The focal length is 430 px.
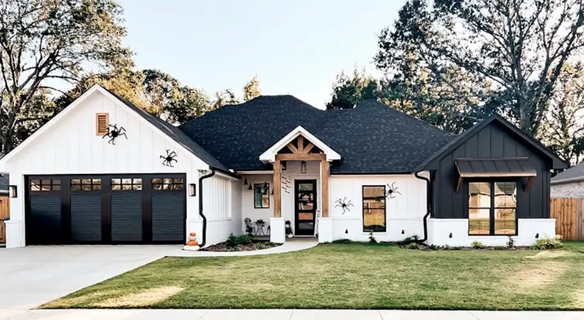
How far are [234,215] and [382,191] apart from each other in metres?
5.47

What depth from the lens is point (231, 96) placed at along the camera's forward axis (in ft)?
118

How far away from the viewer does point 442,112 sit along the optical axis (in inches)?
1134

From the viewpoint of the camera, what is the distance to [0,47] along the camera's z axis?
2584 centimetres

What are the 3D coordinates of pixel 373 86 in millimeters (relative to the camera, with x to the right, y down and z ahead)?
(6113, -5499, 32281)

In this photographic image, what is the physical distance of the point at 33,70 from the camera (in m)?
26.8

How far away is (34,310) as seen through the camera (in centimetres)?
572

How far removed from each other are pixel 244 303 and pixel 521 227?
1038 centimetres

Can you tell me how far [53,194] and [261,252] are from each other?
7.21m

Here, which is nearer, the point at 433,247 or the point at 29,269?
the point at 29,269

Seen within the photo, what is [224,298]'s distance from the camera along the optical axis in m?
6.17

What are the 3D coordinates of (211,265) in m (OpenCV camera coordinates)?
(-1.78, 2.32, 9.48)

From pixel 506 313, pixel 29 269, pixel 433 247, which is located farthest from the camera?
pixel 433 247

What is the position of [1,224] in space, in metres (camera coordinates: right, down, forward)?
(-10.36, 2.30, 15.30)

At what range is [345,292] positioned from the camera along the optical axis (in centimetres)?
650

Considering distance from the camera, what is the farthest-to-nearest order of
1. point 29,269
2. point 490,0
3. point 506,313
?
1. point 490,0
2. point 29,269
3. point 506,313

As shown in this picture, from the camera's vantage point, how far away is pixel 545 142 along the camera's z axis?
32.8 metres

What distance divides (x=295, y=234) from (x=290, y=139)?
169 inches

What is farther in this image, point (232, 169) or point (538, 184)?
point (232, 169)

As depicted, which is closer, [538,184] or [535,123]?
[538,184]

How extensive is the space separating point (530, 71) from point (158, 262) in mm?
23911

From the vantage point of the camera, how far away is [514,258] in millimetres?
10266

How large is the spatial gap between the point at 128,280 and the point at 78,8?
2275 centimetres
